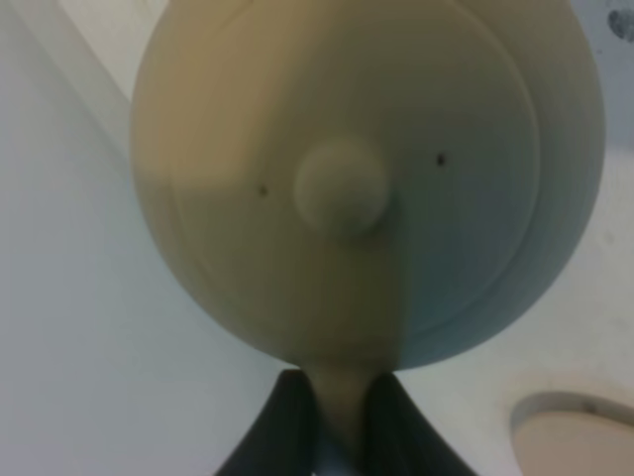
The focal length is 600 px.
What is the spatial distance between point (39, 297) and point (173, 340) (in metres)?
0.095

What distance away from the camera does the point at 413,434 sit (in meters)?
0.093

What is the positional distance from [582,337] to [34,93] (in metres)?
0.321

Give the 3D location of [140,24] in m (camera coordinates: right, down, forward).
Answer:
(-0.089, -0.106, 0.297)

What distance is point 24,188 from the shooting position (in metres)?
0.351

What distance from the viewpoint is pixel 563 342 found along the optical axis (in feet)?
0.868

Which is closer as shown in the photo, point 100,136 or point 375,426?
point 375,426

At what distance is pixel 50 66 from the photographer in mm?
364

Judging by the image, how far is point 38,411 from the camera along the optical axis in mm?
371

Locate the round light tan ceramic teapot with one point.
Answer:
[367, 189]

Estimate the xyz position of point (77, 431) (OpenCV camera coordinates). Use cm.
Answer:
(-15.6, 12.1, 38.6)

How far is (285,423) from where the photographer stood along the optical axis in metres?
0.097

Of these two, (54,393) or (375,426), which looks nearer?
(375,426)

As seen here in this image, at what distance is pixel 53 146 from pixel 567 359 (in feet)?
1.005

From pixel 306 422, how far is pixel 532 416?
0.244 meters

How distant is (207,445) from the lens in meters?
0.445

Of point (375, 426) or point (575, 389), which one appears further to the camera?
point (575, 389)

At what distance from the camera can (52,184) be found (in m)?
0.364
